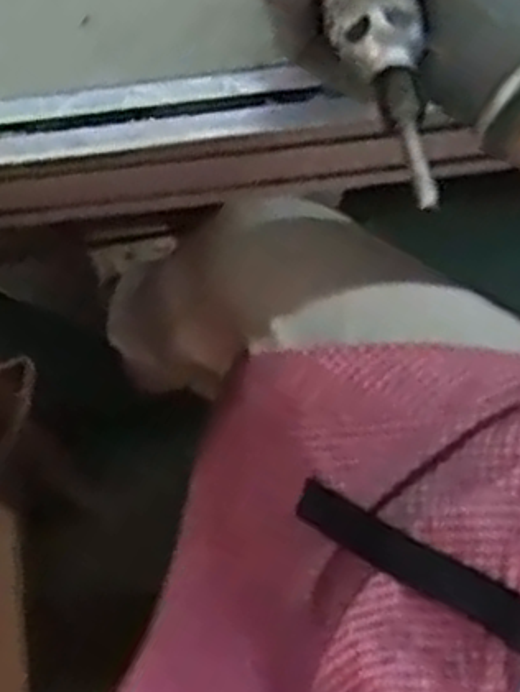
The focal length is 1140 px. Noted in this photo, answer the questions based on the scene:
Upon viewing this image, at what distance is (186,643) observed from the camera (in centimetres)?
85.8

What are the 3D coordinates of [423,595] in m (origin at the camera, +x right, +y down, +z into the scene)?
(0.083, 0.127, 0.617)

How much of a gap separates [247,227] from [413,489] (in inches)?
8.69

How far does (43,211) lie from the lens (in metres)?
0.649

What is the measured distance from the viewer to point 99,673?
3.926 ft

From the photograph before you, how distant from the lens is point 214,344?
879mm

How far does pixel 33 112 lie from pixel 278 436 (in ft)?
1.312

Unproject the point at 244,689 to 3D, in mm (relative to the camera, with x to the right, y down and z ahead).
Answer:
(-12, 222, 780)

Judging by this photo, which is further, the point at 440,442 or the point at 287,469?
the point at 287,469

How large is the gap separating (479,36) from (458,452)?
24.2cm

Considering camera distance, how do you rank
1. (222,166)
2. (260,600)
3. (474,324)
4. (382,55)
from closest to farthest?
(382,55), (222,166), (474,324), (260,600)

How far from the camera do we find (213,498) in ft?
3.261

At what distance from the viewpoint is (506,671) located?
1.794ft

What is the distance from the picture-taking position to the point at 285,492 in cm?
87.3

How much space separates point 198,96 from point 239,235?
0.613ft

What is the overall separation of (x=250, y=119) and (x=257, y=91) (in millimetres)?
18

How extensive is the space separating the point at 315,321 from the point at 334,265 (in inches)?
3.25

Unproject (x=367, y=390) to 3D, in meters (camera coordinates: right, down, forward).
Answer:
(0.061, 0.024, 0.668)

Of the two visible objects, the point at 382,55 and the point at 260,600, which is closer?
the point at 382,55

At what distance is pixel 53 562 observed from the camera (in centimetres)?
118.6

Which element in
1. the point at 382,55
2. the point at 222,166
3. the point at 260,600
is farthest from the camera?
the point at 260,600

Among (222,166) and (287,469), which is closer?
(222,166)

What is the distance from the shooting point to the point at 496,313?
713mm
